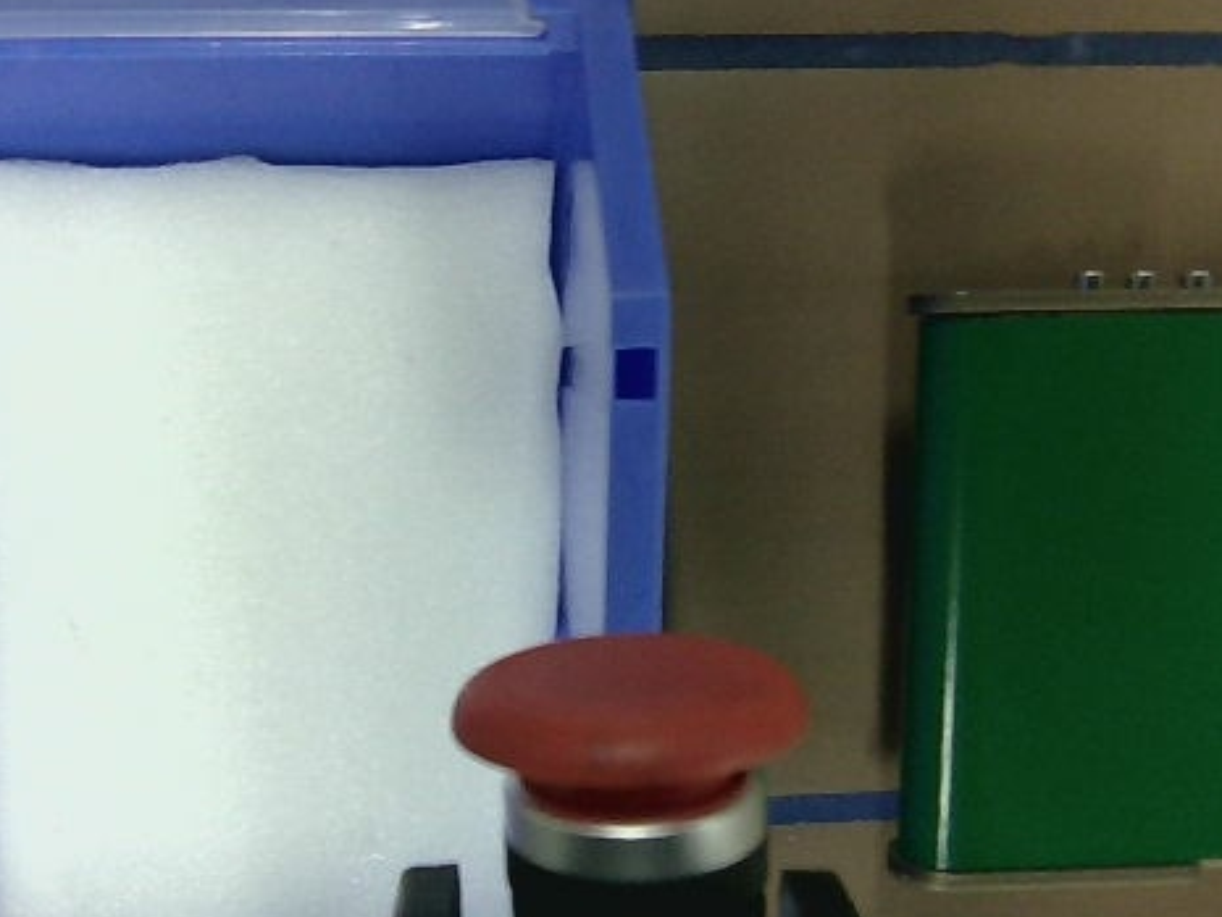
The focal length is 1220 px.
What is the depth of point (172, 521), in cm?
34.5
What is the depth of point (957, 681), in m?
0.33
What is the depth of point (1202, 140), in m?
0.38
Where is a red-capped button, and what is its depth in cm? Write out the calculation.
Position in the image: (650, 721)
Edge pixels: (455, 729), (805, 720)
Apparent size = sqrt((805 - 455)^2 + (729 - 720)^2) = 350 px
Actual size ≈ 3.7 cm
Depth = focal length * actual size / apparent size = 1220 * 3.7 / 350 = 12.9 cm
